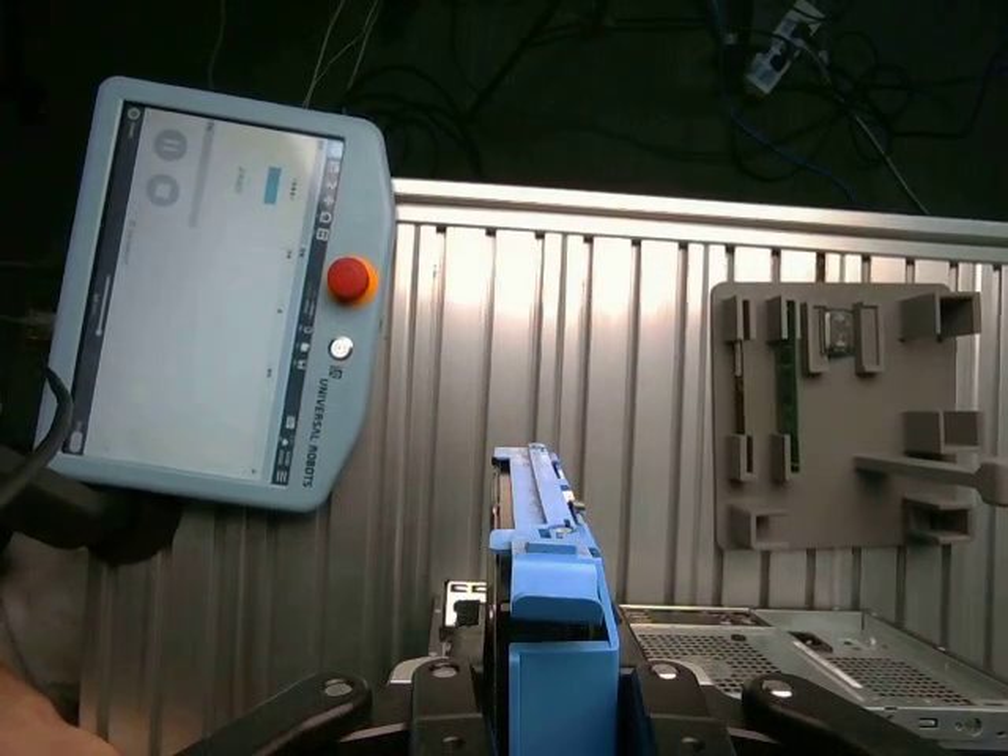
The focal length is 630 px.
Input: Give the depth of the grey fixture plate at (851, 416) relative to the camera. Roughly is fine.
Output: Its depth is about 51 cm.
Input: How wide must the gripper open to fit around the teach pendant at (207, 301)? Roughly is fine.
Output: 23 cm, roughly.
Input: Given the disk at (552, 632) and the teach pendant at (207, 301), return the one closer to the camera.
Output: The disk.
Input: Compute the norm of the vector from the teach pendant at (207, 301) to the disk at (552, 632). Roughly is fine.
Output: About 42 cm.
